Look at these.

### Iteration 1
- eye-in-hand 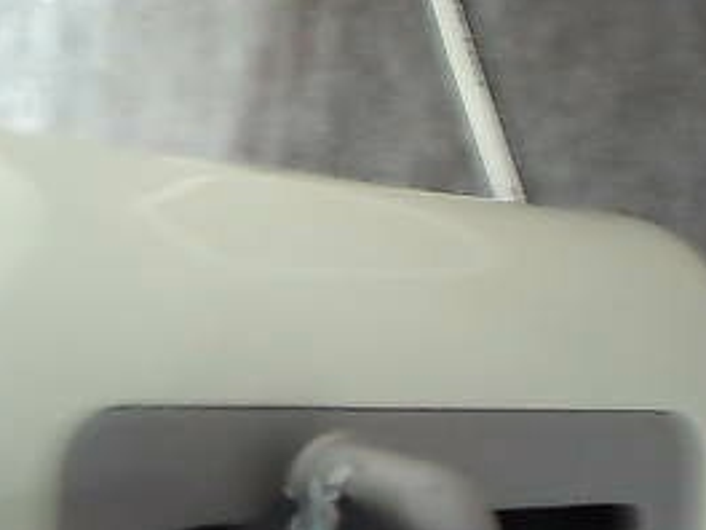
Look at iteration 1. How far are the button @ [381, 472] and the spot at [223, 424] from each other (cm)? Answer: I'd say 2.3 cm.
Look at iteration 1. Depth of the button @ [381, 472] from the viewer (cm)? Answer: The camera is 15.3 cm from the button @ [381, 472].

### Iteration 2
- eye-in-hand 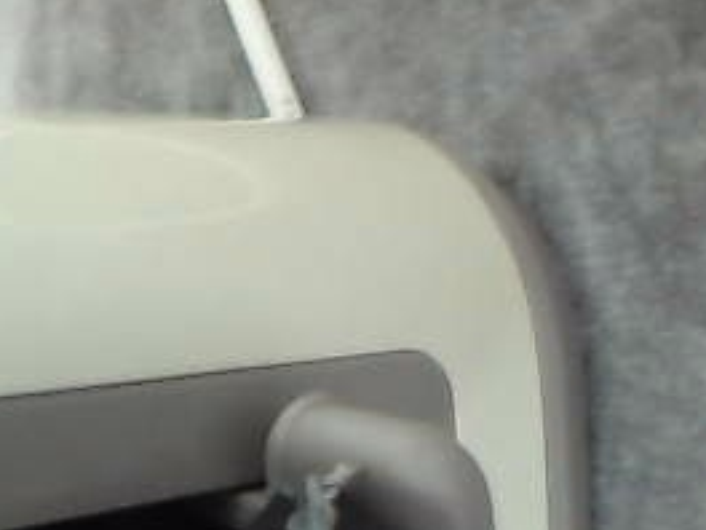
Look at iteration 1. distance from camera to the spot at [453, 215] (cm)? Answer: About 19.3 cm from the camera.

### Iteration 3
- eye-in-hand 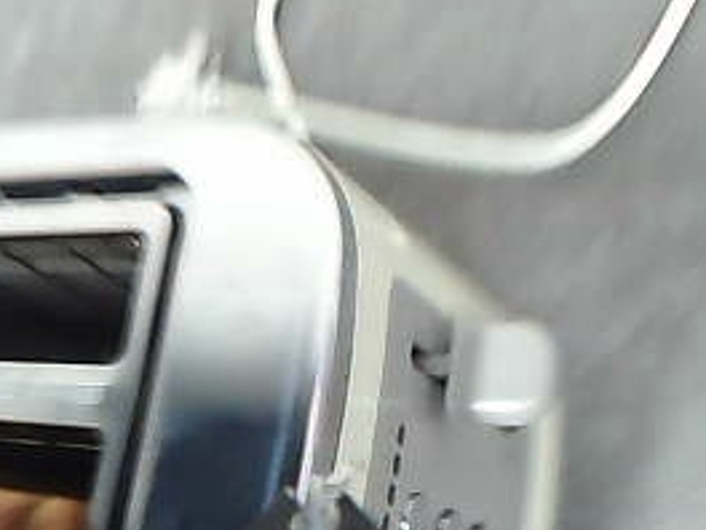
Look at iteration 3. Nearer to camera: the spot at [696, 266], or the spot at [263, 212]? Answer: Pretty sure it's the spot at [263, 212].
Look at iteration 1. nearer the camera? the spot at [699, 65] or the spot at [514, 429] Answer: It's the spot at [514, 429].
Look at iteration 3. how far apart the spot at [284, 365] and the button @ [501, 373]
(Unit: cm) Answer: I'd say 5.4 cm.
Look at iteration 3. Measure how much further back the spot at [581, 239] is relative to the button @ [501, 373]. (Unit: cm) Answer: That's about 16.0 cm.
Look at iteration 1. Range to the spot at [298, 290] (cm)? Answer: It's roughly 15.9 cm from the lens.
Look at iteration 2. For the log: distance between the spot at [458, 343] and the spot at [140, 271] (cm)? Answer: Looks like 5.0 cm.
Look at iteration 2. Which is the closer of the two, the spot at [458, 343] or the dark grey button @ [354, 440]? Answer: The dark grey button @ [354, 440] is nearer.
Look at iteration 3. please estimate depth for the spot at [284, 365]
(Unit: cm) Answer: The depth is 27.3 cm.
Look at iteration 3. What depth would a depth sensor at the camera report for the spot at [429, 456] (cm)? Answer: The camera is 31.0 cm from the spot at [429, 456].
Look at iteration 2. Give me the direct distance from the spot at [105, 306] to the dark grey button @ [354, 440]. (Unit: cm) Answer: Looks like 3.4 cm.
